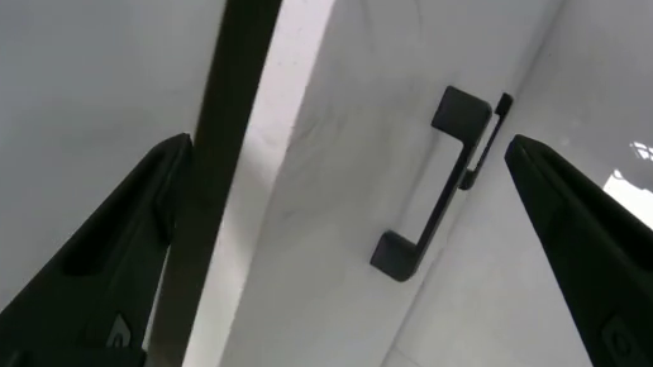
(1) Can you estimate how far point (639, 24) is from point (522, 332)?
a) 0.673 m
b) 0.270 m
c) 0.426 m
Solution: c)
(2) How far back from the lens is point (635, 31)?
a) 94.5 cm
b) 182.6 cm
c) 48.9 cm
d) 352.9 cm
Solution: c)
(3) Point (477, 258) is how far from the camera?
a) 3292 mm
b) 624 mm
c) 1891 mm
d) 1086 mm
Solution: b)
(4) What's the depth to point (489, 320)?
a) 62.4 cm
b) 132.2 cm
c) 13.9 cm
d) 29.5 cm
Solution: a)
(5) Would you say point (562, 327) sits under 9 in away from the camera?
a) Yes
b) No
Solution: b)
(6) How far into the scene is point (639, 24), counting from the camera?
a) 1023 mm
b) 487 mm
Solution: b)
